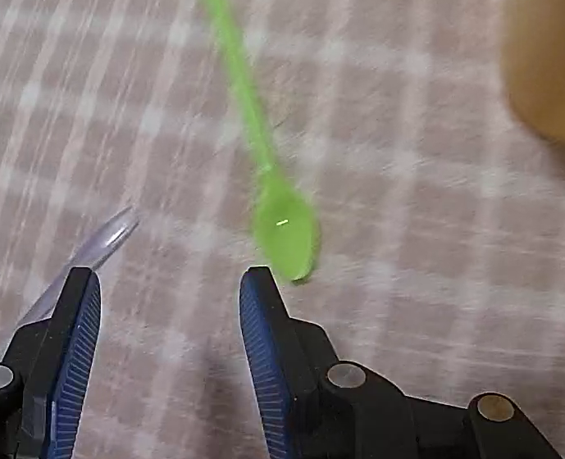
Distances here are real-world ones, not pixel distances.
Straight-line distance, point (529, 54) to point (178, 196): 15.4 cm.
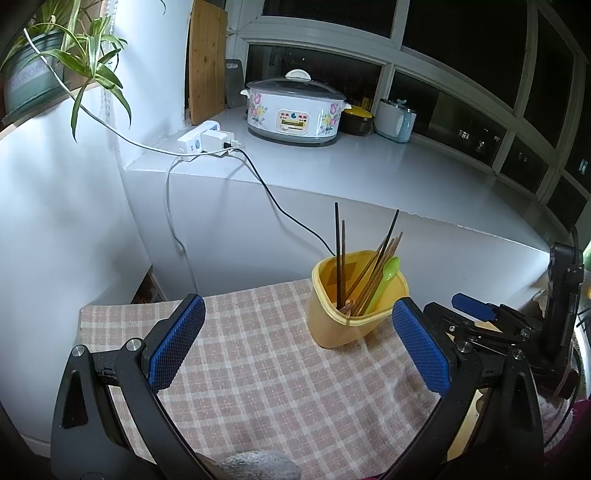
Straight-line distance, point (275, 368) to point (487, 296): 83.5 cm.
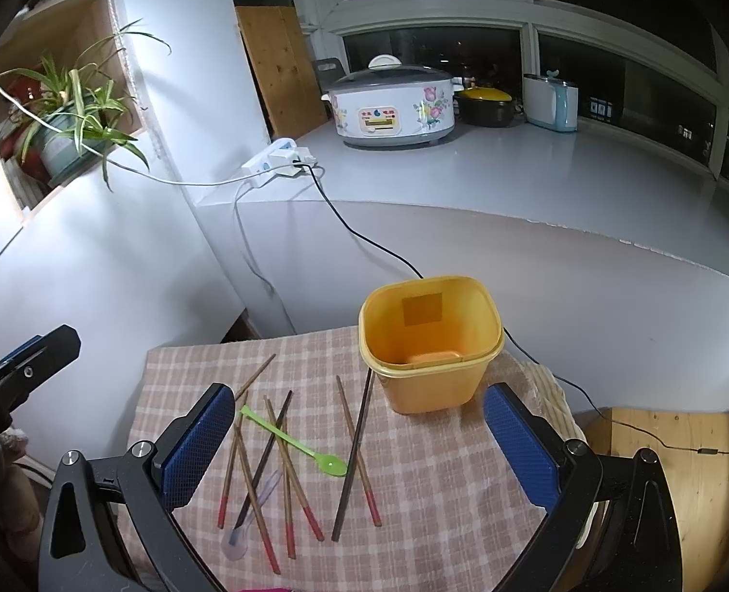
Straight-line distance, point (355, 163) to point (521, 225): 31.0 cm.
